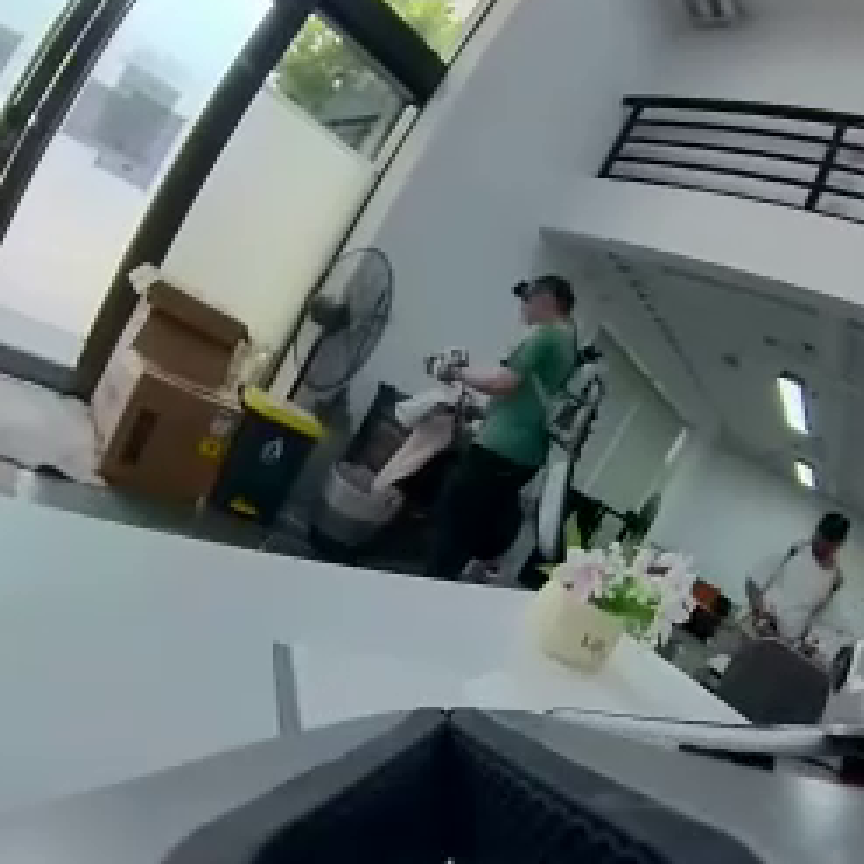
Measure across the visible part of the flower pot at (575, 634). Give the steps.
Actual span ≈ 11.5 cm
Endpoints: (532, 607), (610, 655)
Apparent span = √((610 − 532)² + (655 − 607)²) = 92 px
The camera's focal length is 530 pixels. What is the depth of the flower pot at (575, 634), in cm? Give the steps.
Depth = focal length × actual span / apparent span = 530 × 11.5 / 92 = 66.2 cm
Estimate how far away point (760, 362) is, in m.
4.305
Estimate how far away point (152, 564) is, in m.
0.363
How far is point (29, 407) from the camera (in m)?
2.099
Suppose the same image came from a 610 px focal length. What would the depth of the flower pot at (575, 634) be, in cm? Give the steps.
Depth = focal length × actual span / apparent span = 610 × 11.5 / 92 = 76.2 cm
